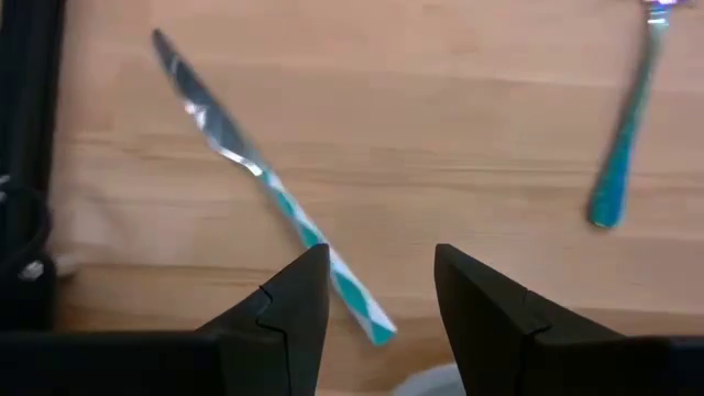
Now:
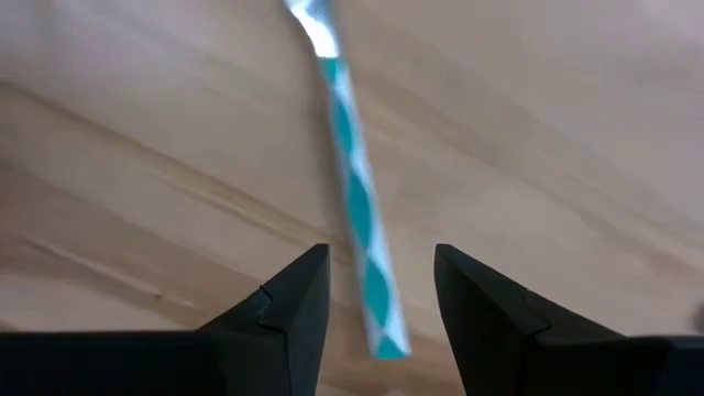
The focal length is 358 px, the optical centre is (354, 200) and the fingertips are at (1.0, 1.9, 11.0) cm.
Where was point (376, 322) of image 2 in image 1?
[361, 315]
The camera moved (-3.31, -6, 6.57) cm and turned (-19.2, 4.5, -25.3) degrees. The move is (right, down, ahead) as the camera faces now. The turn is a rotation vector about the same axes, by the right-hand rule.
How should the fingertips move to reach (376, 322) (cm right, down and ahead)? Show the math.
Same point in image 1: (361, 315)
Lens distortion: small
Corrected for the turn = (361, 315) rotated by (19.2, -4.5, 25.3) degrees = (312, 182)
Shift in y = 182 − 322 = -140 px
Pixels from centre = 182 − 200 = -18 px
Depth = (focal length × move down − pixels from centre × move ahead) ÷ shift = (358 × (-6) − (-18) × 6.57) ÷ (-140) = (-2148 − (-118.26)) ÷ (-140) = -2029.74 ÷ (-140) = 14.5 cm
Right of the camera = (x − centre x) × depth ÷ focal length = (376 − 354) × 14.5 ÷ 358 = 0.9 cm
Down from the camera = (y − centre y) × depth ÷ focal length = (322 − 200) × 14.5 ÷ 358 = 4.9 cm
From the fingertips = (right, down, depth) − fingertips = (0.9, 4.9, 14.5) − (1.0, 1.9, 11.0) = (-0.1, 3.0, 3.5) cm
Would closing now pinch that exact spot? no
